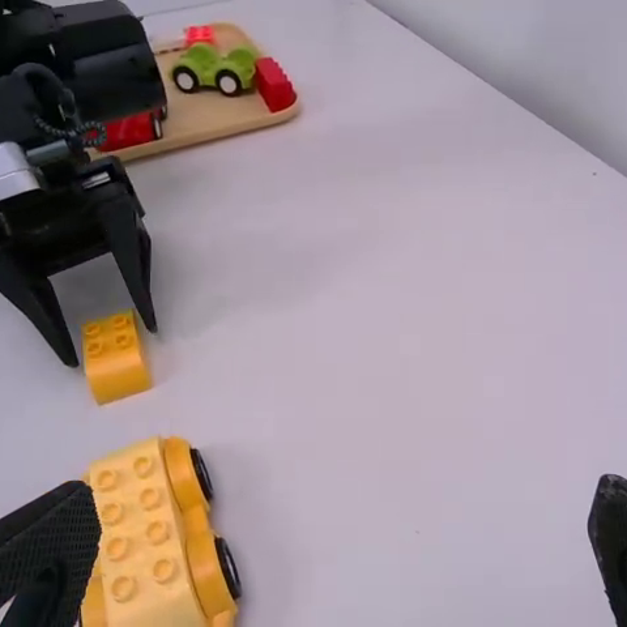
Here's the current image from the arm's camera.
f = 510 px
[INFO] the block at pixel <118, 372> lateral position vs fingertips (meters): left by 0.127
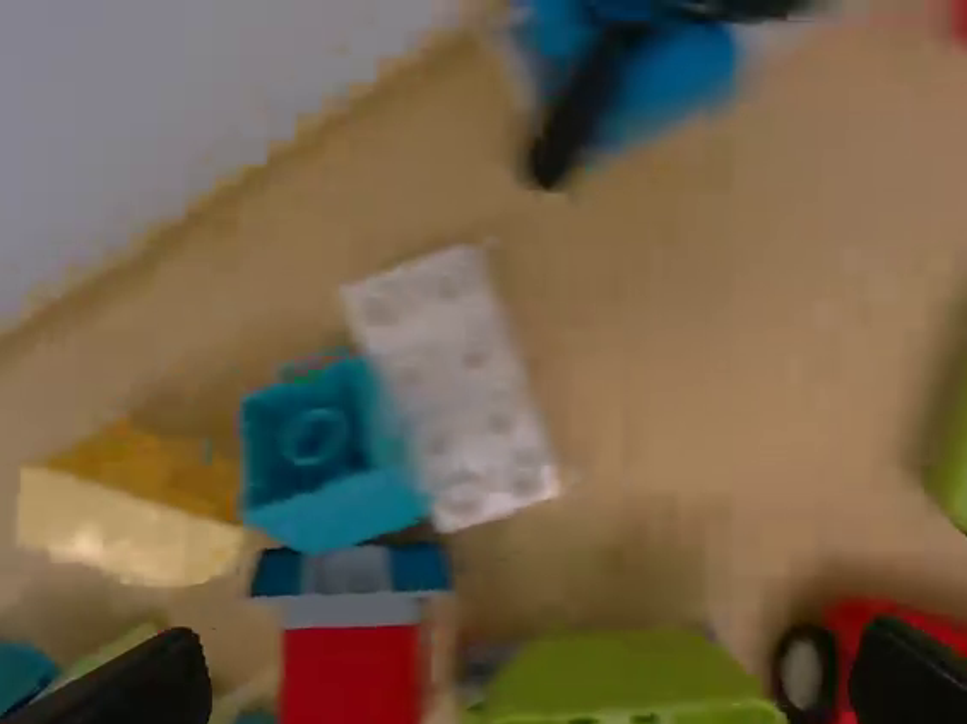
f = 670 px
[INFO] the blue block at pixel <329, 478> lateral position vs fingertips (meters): left by 0.044
